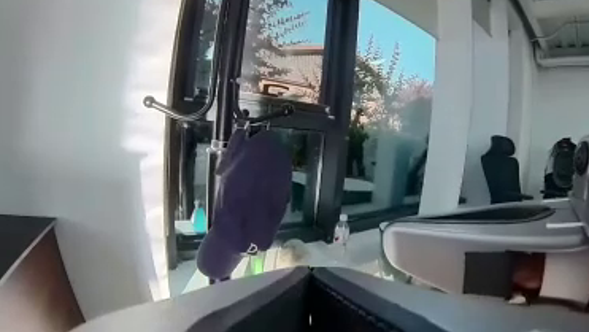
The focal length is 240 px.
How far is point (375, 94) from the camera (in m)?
1.362
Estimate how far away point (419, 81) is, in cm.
155.1
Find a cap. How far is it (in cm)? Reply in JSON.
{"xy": [246, 204], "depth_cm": 34.1}
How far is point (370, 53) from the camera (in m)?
1.285
